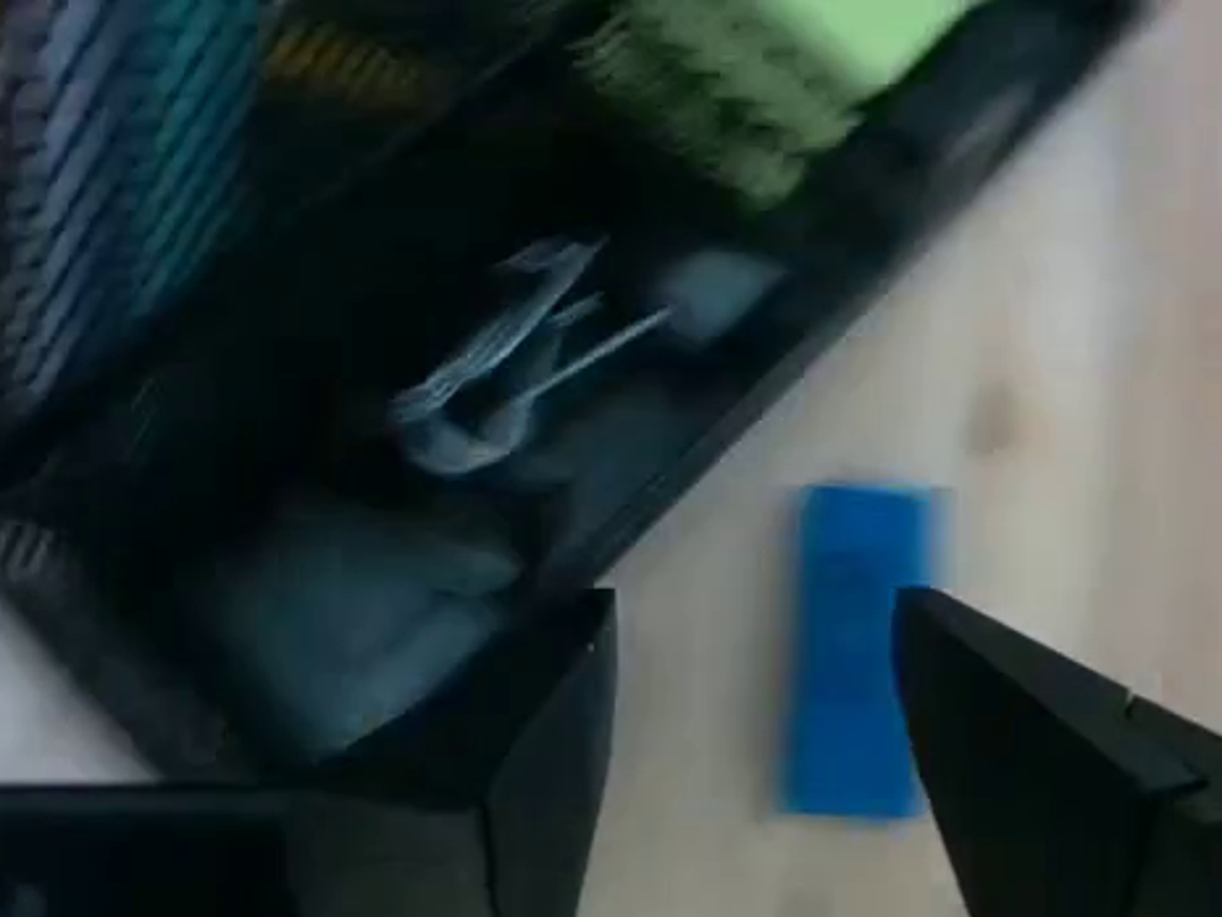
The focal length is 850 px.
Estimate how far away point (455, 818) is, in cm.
5.5
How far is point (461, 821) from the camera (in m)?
0.054
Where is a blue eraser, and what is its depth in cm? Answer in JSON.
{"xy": [858, 645], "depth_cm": 12.6}
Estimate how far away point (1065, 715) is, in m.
0.069
